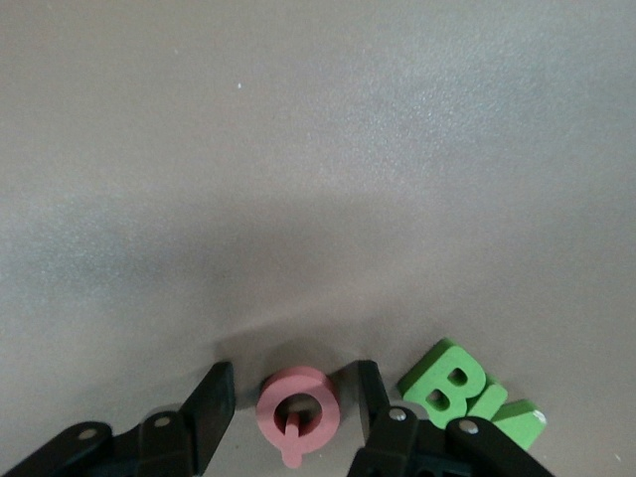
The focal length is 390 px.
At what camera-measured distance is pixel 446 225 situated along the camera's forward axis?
14.7 cm

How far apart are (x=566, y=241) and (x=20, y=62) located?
21.3 centimetres

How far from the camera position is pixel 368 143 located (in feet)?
0.468

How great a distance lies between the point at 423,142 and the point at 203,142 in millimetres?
82

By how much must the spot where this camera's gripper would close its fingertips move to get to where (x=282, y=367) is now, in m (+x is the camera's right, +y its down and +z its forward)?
(-0.004, -0.009, -0.011)

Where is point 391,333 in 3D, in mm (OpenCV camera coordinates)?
(28, 37, 152)

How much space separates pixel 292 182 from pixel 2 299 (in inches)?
4.71

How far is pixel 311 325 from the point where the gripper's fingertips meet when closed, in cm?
3.0

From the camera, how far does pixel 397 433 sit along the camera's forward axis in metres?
0.105

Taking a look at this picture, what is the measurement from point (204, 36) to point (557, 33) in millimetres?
128

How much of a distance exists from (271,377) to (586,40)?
0.174m

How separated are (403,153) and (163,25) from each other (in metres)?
0.097

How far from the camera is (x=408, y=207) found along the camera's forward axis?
0.146 metres

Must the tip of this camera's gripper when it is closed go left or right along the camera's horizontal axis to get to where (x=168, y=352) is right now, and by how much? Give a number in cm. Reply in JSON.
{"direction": "left", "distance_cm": 4.9}

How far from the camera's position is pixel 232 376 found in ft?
0.496

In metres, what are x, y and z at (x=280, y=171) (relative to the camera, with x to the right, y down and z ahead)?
(-0.015, -0.025, 0.143)

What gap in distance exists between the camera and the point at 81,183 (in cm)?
14.1

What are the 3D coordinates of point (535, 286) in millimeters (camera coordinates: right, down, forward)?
(85, 19, 152)

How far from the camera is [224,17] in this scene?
135mm

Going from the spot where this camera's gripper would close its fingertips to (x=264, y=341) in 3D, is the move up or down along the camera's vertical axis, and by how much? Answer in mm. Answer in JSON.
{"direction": "up", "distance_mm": 20}

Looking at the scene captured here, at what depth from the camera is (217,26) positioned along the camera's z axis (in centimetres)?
13.5

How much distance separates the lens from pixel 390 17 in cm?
13.7
